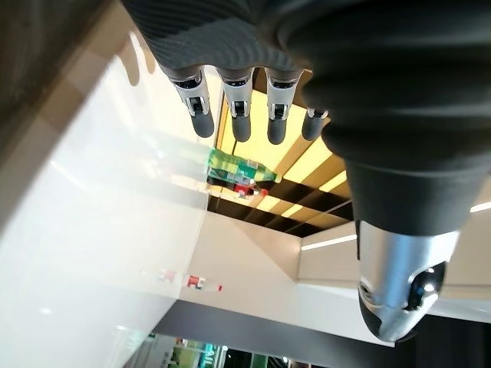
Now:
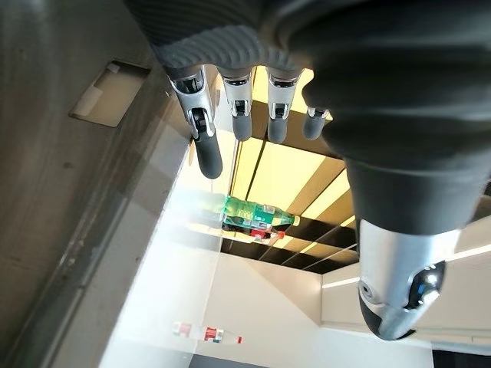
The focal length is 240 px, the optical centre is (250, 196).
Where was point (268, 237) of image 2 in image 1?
[252, 193]
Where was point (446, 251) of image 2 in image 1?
on the gripper
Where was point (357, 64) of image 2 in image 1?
on the gripper
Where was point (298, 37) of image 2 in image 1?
on the gripper
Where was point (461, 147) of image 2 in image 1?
on the gripper
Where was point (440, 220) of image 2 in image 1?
on the gripper
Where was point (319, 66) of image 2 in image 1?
on the gripper
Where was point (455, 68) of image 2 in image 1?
on the gripper
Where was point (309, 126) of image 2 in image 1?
on the gripper
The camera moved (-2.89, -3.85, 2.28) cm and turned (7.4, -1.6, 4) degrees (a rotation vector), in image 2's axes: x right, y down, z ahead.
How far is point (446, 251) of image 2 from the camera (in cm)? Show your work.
In image 1: it moves with the camera, so can't triangulate
Depth by eye ≈ 7.0 cm
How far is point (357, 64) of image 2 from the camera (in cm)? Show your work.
In image 1: it moves with the camera, so can't triangulate
Depth by eye ≈ 5.0 cm
